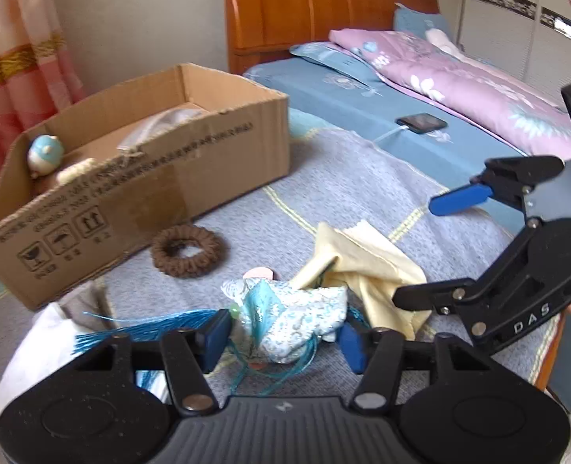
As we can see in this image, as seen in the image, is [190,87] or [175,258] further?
[190,87]

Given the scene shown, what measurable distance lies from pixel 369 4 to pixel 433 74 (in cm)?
81.5

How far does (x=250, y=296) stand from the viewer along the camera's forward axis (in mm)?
144

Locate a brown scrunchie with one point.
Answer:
(187,250)

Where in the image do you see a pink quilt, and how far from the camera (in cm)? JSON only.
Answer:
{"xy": [464, 88], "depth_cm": 66.9}

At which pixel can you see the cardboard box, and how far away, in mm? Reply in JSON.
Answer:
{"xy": [192, 167], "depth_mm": 192}

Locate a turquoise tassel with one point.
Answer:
(192, 320)

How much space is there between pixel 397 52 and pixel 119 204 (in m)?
1.06

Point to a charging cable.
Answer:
[390, 133]

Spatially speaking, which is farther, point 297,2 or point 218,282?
point 297,2

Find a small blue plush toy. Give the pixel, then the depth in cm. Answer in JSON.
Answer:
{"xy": [45, 153], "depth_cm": 24.3}

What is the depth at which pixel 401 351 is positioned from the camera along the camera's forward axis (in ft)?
0.26

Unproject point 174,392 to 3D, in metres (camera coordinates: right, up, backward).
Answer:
(-0.027, -0.039, -0.061)

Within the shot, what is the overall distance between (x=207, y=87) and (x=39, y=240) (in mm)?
265

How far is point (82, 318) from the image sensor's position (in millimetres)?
143

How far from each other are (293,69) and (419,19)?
1002 mm

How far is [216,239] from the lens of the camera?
19.7cm

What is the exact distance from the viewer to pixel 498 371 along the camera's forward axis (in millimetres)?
60

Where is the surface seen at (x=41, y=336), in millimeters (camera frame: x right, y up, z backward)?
(-144, -59, -119)

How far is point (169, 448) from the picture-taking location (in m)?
0.04

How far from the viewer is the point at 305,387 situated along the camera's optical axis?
5.36 inches

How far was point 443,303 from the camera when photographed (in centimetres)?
14.0

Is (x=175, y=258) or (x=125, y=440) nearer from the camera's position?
(x=125, y=440)
